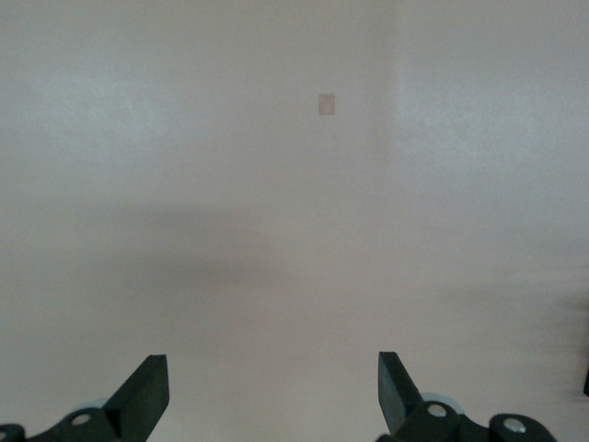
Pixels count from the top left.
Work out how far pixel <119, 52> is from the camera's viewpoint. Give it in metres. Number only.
0.524

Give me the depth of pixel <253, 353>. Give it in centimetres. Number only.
58.7

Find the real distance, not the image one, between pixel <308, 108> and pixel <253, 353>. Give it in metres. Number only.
0.397

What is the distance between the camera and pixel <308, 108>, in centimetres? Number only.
51.9

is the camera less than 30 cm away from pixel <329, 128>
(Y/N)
N

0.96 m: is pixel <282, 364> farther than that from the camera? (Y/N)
N

